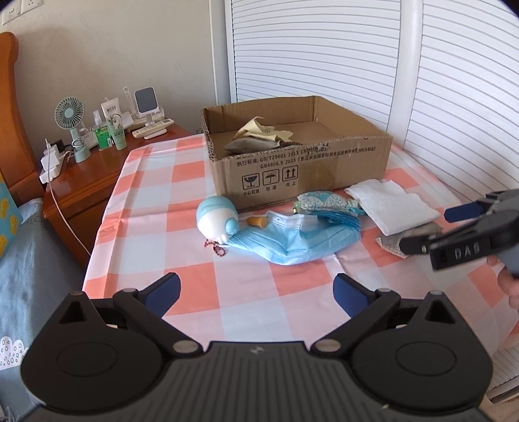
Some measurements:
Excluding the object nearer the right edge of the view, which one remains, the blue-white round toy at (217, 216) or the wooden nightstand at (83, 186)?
the wooden nightstand
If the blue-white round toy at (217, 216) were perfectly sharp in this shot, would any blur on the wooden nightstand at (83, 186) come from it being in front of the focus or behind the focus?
behind the focus
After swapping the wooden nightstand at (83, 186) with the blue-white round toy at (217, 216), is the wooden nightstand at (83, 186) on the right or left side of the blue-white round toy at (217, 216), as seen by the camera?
right
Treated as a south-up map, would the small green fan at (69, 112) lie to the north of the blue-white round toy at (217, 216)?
no
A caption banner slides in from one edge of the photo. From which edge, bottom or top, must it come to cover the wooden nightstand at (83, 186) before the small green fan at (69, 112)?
bottom
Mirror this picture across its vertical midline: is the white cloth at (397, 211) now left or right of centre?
left
